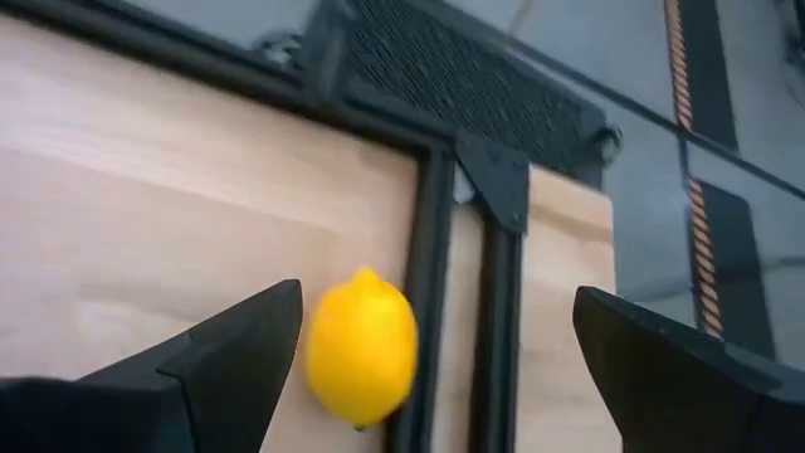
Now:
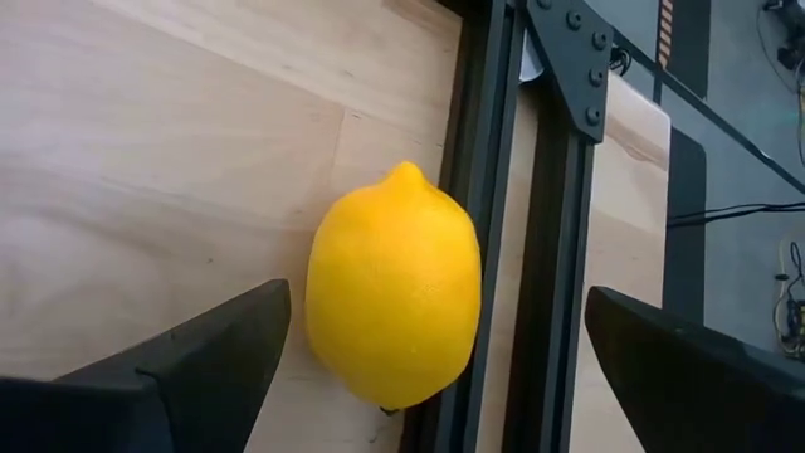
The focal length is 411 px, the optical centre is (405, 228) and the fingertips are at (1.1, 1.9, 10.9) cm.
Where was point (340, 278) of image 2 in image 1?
[323, 341]
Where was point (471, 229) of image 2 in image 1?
[407, 307]
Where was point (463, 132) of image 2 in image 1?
[415, 240]
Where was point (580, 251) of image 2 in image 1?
[514, 316]
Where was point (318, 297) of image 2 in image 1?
[312, 354]
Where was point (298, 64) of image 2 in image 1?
[304, 209]
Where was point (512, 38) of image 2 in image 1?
[446, 173]
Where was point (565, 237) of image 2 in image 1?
[500, 307]
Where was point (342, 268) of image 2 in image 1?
[325, 335]
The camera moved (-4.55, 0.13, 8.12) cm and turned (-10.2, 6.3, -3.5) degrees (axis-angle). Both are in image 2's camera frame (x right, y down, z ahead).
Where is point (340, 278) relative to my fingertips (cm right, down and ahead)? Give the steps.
Match in image 1: (323, 341)
Lens distortion: small
Without the rotation = (323, 341) rotated by (10.2, -6.3, 3.5) degrees = (273, 261)
Shift in x = 273 - 340 = -67 px
Pixels from centre = 273 - 405 = -132 px
Depth = (focal length * move right - pixels from centre * move ahead) / shift = (411 * (-4.55) - (-132) * 8.12) / (-67) = (-1870.05 - (-1071.84)) / (-67) = -798.21 / (-67) = 11.9 cm
Right of the camera = (x - centre x) * depth / focal length = (340 - 405) * 11.9 / 411 = -1.9 cm
Down from the camera = (y - centre y) * depth / focal length = (278 - 228) * 11.9 / 411 = 1.4 cm
Offset = (right, down, depth) - fingertips = (-1.9, 1.4, 11.9) - (1.1, 1.9, 10.9) = (-3.0, -0.5, 1.0) cm
Would closing now pinch that exact spot? maybe
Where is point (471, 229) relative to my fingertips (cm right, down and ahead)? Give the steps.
Match in image 1: (407, 307)
Lens distortion: small
Without the rotation = (407, 307) rotated by (10.2, -6.3, 3.5) degrees = (359, 232)
Shift in x = 359 - 471 = -112 px
Pixels from centre = 359 - 405 = -46 px
Depth = (focal length * move right - pixels from centre * move ahead) / shift = (411 * (-4.55) - (-46) * 8.12) / (-112) = (-1870.05 - (-373.52)) / (-112) = -1496.53 / (-112) = 13.4 cm
Right of the camera = (x - centre x) * depth / focal length = (471 - 405) * 13.4 / 411 = 2.2 cm
Down from the camera = (y - centre y) * depth / focal length = (229 - 228) * 13.4 / 411 = 0.0 cm
Offset = (right, down, depth) - fingertips = (2.2, 0.0, 13.4) - (1.1, 1.9, 10.9) = (1.1, -1.9, 2.5) cm
Would closing now pinch that exact spot? no
